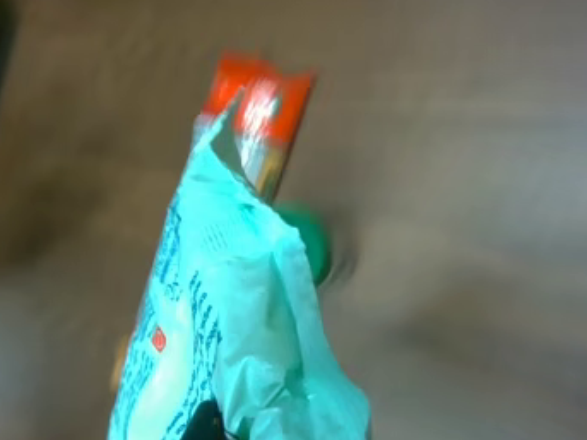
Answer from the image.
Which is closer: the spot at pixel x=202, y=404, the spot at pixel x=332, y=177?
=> Comparing the spot at pixel x=202, y=404 and the spot at pixel x=332, y=177, the smaller distance from the camera belongs to the spot at pixel x=202, y=404.
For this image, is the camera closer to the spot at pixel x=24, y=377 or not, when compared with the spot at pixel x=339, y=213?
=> no
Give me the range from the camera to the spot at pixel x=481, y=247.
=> The spot at pixel x=481, y=247 lies at roughly 41.4cm from the camera.
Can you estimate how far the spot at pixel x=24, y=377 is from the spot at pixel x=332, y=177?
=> The spot at pixel x=332, y=177 and the spot at pixel x=24, y=377 are 38.5cm apart.
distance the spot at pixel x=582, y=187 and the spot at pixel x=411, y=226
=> As the crow flies, the spot at pixel x=582, y=187 to the spot at pixel x=411, y=226 is 11.7cm.
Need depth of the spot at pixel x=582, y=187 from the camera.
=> From where the picture was taken, the spot at pixel x=582, y=187 is about 39.5cm away.
